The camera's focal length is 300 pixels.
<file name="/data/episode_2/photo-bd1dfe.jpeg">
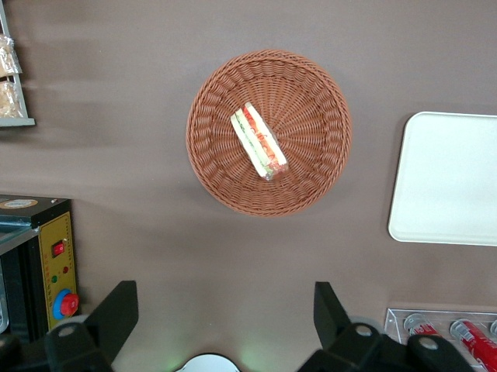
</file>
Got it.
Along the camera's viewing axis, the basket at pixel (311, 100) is 55.9 cm out.
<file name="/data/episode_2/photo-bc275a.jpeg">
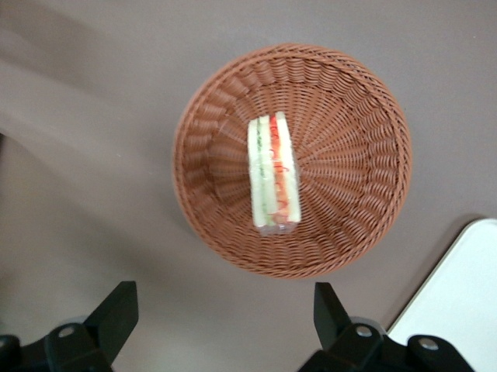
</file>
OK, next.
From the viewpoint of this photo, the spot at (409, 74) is 38.4 cm away.
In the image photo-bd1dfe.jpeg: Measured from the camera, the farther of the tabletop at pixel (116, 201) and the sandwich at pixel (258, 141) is the tabletop.
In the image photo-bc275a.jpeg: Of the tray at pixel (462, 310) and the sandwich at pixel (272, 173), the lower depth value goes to the sandwich.
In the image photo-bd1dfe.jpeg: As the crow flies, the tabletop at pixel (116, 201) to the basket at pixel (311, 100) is 44.0 cm.
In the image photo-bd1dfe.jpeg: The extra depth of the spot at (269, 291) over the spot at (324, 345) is 54.2 cm.
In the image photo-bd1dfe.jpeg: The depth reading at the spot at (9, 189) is 61.7 cm.
